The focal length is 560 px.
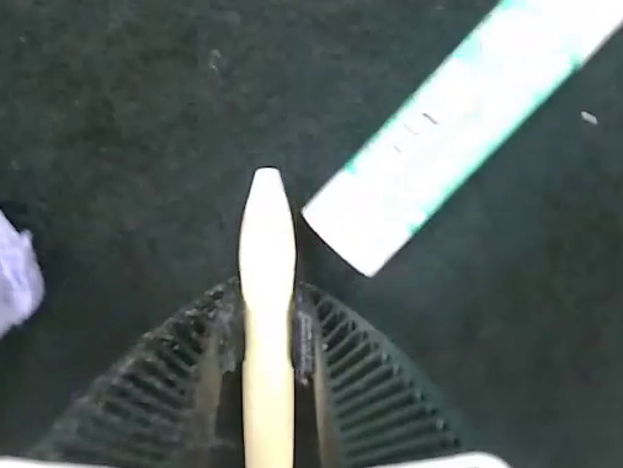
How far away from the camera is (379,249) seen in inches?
5.80

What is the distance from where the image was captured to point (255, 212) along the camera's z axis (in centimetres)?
12.5

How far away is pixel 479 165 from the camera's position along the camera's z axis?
0.479 ft

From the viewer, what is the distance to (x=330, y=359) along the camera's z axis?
0.11 m

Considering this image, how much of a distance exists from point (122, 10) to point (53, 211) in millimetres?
52

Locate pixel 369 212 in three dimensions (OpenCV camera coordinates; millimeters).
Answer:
(15, -6, 145)

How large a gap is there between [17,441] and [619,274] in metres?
0.17

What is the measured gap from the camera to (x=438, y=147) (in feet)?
0.47

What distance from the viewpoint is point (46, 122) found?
0.13 m

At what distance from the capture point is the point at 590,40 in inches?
5.57

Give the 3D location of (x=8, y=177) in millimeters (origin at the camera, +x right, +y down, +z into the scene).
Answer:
(-74, -14, 135)

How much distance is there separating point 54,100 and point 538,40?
11.9cm

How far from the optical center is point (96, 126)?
135 millimetres

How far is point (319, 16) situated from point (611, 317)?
0.376 ft
